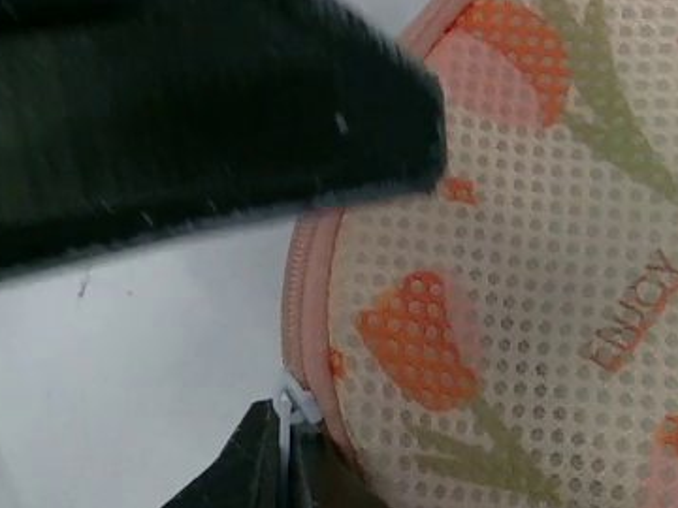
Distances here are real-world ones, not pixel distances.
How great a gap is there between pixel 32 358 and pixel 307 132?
268 millimetres

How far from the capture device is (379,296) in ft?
0.396

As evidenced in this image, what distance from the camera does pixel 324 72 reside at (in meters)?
0.076

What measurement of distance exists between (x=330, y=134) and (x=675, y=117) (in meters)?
0.074

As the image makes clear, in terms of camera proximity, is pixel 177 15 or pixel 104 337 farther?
pixel 104 337

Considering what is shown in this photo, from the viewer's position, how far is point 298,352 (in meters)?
0.119

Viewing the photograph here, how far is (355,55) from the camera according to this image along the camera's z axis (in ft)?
0.252

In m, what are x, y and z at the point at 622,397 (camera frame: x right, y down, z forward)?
(0.042, 0.022, 0.113)

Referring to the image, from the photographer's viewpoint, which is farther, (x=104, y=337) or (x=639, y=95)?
(x=104, y=337)

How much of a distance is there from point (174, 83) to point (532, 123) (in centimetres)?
7.5

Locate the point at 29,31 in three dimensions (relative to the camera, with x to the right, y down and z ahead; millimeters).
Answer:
(-29, -21, 68)

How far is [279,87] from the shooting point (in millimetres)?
75

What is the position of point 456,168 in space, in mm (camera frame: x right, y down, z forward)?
(20, -14, 127)

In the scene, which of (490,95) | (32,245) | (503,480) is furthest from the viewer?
(490,95)

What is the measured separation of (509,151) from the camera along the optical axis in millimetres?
128

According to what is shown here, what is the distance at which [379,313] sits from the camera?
0.120 metres

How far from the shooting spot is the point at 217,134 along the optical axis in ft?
0.243

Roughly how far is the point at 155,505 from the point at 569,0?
0.219 m

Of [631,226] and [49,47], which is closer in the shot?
[49,47]

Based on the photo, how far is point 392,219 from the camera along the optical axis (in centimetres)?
12.5

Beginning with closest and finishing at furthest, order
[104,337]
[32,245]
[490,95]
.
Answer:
[32,245] → [490,95] → [104,337]

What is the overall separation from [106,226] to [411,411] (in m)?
0.061

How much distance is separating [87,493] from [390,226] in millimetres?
217
